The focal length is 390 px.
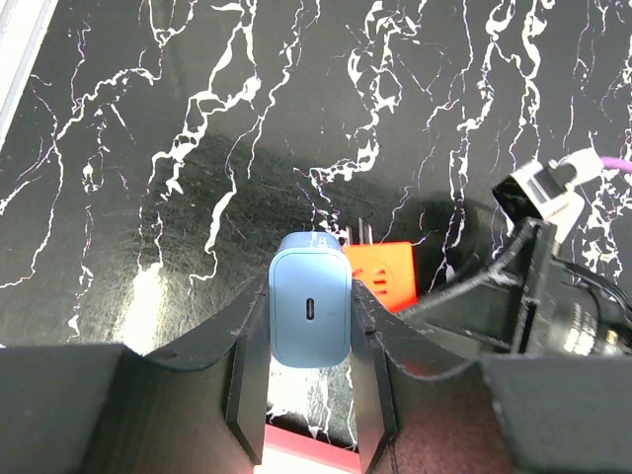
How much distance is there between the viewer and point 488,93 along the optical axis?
1.152 ft

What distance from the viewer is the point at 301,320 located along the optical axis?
0.131 m

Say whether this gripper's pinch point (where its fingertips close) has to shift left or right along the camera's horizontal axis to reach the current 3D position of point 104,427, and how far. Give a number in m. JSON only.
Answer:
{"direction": "left", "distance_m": 0.017}

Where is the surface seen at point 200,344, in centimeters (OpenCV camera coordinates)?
(-2.5, 2.2, 8.2)

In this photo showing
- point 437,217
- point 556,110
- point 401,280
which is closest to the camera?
point 401,280

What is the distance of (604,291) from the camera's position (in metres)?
0.249

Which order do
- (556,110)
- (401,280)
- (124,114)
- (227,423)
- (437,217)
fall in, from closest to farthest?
(227,423)
(401,280)
(124,114)
(437,217)
(556,110)

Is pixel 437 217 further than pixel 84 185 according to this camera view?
Yes

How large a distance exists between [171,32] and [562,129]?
36.1 cm

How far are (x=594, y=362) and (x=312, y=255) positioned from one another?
9.8cm

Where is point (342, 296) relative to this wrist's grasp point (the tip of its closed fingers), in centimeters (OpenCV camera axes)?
(1.0, 0.0, -1.9)

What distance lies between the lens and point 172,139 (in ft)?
0.919

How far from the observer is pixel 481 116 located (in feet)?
1.142

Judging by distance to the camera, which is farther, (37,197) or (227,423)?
(37,197)

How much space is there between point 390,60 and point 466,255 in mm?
181

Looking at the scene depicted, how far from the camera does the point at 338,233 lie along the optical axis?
0.307 meters

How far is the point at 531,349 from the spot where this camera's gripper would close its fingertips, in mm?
149

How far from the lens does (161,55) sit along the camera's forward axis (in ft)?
0.924

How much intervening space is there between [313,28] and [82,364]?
0.335 meters

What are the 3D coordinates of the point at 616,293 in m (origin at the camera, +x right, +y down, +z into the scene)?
(0.197, 0.035, 0.250)

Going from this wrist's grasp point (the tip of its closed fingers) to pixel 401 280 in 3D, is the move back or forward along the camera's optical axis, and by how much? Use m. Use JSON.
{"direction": "forward", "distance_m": 0.101}

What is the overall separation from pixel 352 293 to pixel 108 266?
206 millimetres

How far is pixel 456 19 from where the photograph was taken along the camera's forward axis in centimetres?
34.7

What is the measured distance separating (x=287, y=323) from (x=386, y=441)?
0.062 meters

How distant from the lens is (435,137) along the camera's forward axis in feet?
1.099

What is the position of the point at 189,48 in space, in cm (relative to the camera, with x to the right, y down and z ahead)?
(-9.6, -14.4, 28.7)

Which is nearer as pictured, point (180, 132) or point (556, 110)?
point (180, 132)
